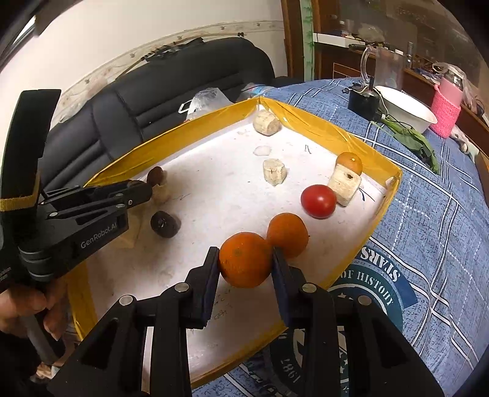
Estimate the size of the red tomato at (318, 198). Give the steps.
Actual span ≈ 3.0 cm
Edge pixels: (318, 184), (318, 219)
Span in pixels = 219 - 184 = 35 px
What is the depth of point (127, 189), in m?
0.147
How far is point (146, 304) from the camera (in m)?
0.067
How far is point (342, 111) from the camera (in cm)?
25.6
